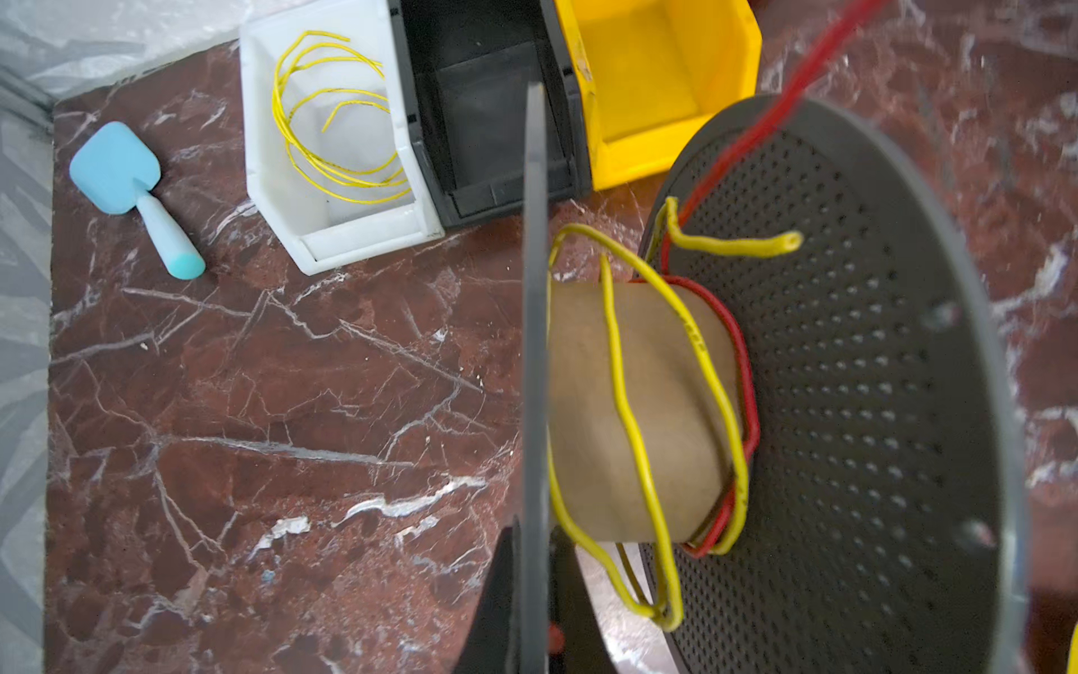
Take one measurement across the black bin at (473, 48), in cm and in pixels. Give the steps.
Actual size ≈ 12.0 cm
Edge pixels: (407, 116), (578, 87)
Size in the image = √((578 − 407)² + (116 − 87)²) = 173 px
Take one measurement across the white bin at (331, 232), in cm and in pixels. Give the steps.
Actual size ≈ 12.1 cm
Edge pixels: (245, 155), (404, 115)
Size in the image = √((404 − 245)² + (155 − 115)²) = 164 px
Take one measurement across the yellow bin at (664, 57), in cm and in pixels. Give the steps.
Actual size ≈ 12.2 cm
Edge pixels: (582, 93), (759, 57)
Size in the image = √((759 − 582)² + (93 − 57)²) = 181 px
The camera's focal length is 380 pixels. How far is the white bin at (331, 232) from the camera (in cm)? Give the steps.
Distance = focal length × actual size ÷ size in the image = 380 × 12.1 ÷ 164 = 28.0 cm
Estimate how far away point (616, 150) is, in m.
0.28
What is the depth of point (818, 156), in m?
0.09
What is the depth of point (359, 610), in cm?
28.5
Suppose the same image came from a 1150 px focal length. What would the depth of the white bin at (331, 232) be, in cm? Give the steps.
Distance = focal length × actual size ÷ size in the image = 1150 × 12.1 ÷ 164 = 84.8 cm
